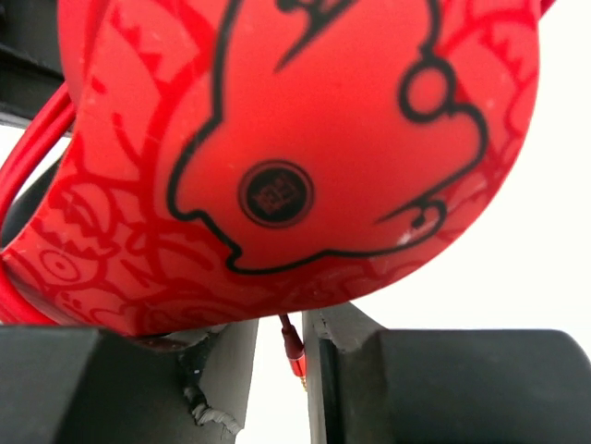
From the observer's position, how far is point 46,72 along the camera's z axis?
148mm

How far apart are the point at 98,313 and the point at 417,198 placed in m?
0.065

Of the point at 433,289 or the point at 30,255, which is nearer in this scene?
the point at 30,255

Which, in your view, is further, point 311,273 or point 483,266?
point 483,266

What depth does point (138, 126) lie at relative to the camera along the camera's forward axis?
49 millimetres

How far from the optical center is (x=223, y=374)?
0.093 meters

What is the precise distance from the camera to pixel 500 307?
255 mm

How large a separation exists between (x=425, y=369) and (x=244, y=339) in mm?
96

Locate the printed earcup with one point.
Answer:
(295,139)

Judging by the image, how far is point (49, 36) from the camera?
0.148 m

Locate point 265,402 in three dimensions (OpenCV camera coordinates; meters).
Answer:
(-0.022, 0.127, 0.261)

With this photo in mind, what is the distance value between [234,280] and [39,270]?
0.037 metres

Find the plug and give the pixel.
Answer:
[294,350]

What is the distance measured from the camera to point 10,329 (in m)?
0.033

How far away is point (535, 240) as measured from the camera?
271 mm

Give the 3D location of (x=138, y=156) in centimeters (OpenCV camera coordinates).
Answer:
(-2.2, -1.0, 5.1)

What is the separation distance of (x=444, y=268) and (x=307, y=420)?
150 mm

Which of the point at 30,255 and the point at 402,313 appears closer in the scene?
the point at 30,255

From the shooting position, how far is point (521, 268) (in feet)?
0.865
